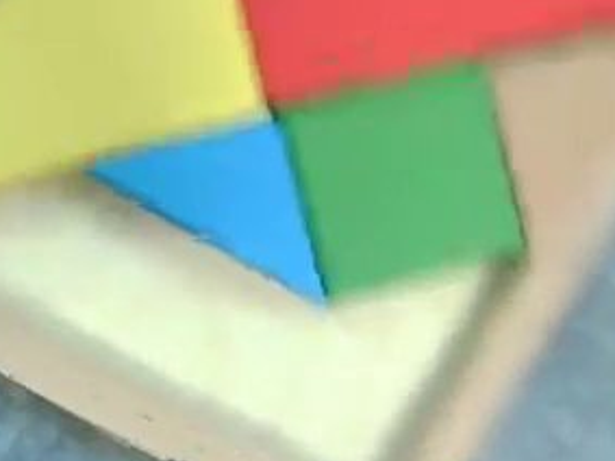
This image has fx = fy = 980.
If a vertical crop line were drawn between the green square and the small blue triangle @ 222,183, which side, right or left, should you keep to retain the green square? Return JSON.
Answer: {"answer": "right"}
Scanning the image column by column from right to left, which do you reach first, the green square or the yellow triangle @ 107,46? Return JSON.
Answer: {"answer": "the green square"}
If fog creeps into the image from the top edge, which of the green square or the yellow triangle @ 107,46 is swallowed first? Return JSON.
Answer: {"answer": "the yellow triangle"}
